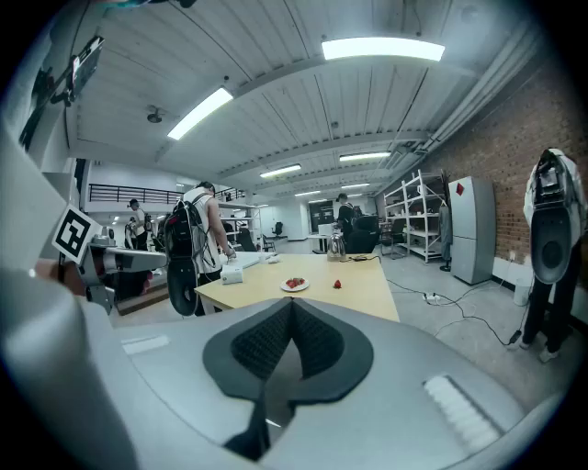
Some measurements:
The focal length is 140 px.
[request] Can you measure the surface at x=219, y=237 to the strawberry near x=337, y=285?
[reply] approx. 104.5 cm
[request] Can you measure the surface at x=341, y=270 to the surface at x=203, y=265?
[reply] approx. 106.9 cm
[request] Can you measure the surface at x=332, y=175 to the surface at x=378, y=210?
[reply] approx. 215.7 cm
[request] Can you measure the surface at x=200, y=240 to the surface at x=207, y=285?
[reply] approx. 45.3 cm
[request] Relative to the surface at x=219, y=237, how far back does the surface at x=332, y=175 sit?
[reply] approx. 335.5 cm
[request] Can you tell how far the surface at x=207, y=285 is from the camera?
[reply] approx. 73.2 cm
